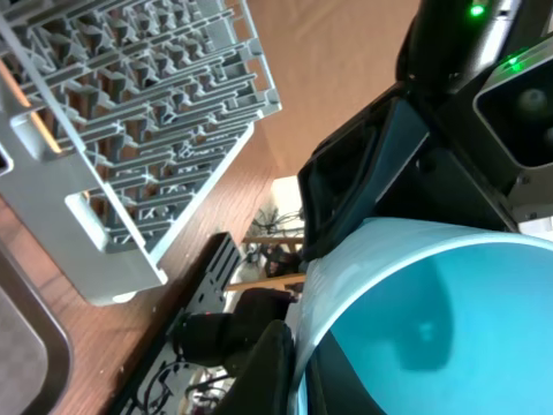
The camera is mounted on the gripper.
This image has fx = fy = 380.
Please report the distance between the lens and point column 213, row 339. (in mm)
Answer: Depth: 440 mm.
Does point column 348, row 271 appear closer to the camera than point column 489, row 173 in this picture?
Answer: yes
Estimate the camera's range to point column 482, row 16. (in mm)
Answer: 190 mm, roughly.
